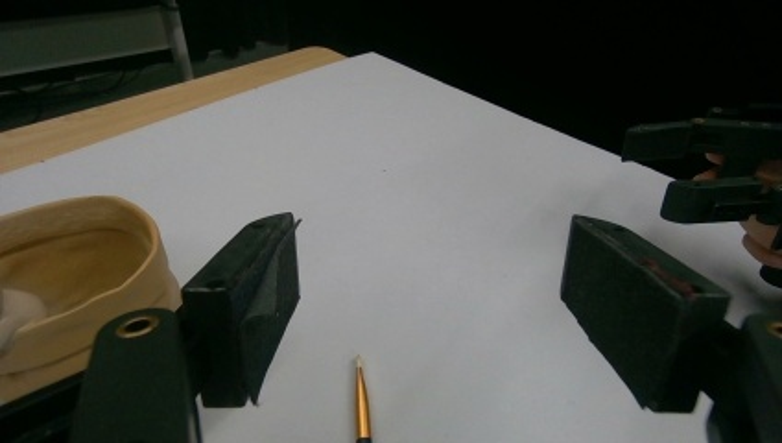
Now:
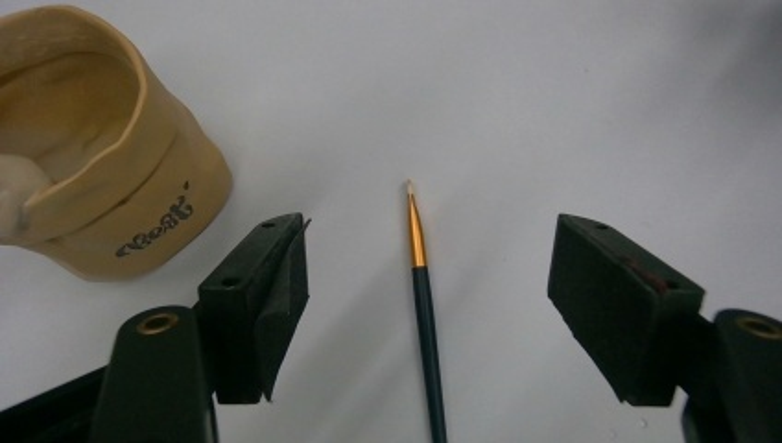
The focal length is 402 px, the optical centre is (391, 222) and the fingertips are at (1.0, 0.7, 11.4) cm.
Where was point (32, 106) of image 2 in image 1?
[42, 267]
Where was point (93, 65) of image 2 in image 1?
[109, 240]
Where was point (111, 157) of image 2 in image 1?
[110, 297]
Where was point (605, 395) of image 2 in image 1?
out of view
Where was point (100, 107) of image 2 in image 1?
[95, 275]
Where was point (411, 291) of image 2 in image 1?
out of view
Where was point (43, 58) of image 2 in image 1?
[74, 230]
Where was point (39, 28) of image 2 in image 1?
[84, 209]
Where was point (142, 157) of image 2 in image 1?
[132, 304]
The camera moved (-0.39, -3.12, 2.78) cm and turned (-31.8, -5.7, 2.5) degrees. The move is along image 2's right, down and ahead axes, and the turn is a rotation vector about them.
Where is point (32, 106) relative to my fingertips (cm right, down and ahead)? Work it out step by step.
In image 1: (42, 267)
Lens distortion: small
Corrected for the turn = (42, 267) rotated by (31.8, 5.7, -2.5) degrees = (79, 52)
Disparity in y = 52 - 106 = -54 px
Pixels from centre = 52 - 222 = -170 px
Depth = (focal length * move down - pixels from centre * move ahead) / disparity = (402 * (-3.12) - (-170) * 2.78) / (-54) = (-1254.24 - (-472.6)) / (-54) = -781.64 / (-54) = 14.5 cm
Right of the camera = (x - centre x) * depth / focal length = (32 - 391) * 14.5 / 402 = -12.9 cm
Down from the camera = (y - centre y) * depth / focal length = (106 - 222) * 14.5 / 402 = -4.2 cm
Offset = (right, down, depth) - fingertips = (-12.9, -4.2, 14.5) - (1.0, 0.7, 11.4) = (-13.9, -4.9, 3.1) cm
Would closing now pinch that exact spot? no
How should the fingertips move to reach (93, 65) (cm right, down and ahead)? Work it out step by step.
In image 1: (109, 240)
Lens distortion: too large to triangulate
Estimated depth ~ 15.2 cm
Right of the camera = (x - centre x) * depth / focal length = (93 - 391) * 15.2 / 402 = -11.3 cm
Down from the camera = (y - centre y) * depth / focal length = (65 - 222) * 15.2 / 402 = -5.9 cm
Offset = (right, down, depth) - fingertips = (-11.3, -5.9, 15.2) - (1.0, 0.7, 11.4) = (-12.3, -6.6, 3.8) cm
Would closing now pinch that exact spot? no
